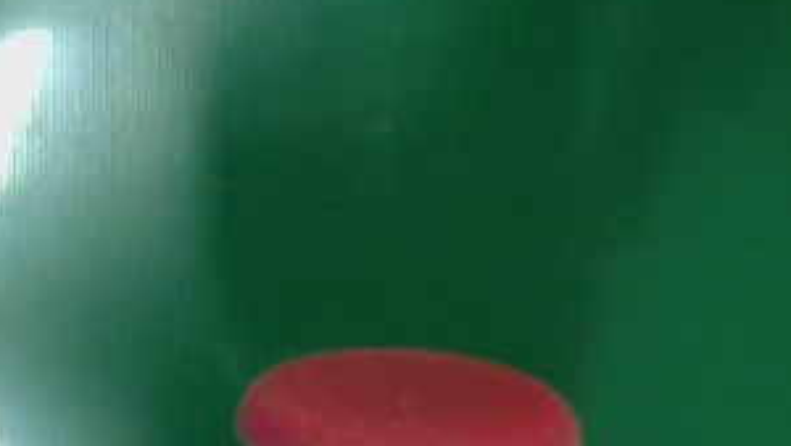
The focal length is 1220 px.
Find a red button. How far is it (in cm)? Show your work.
Position in the image: (460, 431)
Edge pixels: (245, 444), (570, 412)
Span in the image = √((570 - 245)² + (444 - 412)²) = 327 px
Physical span ≈ 4.2 cm
Distance = focal length · physical span / span in the image = 1220 · 4.2 / 327 = 15.7 cm
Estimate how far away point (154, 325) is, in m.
0.222
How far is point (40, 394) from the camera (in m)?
0.224
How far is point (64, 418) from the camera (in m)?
0.225
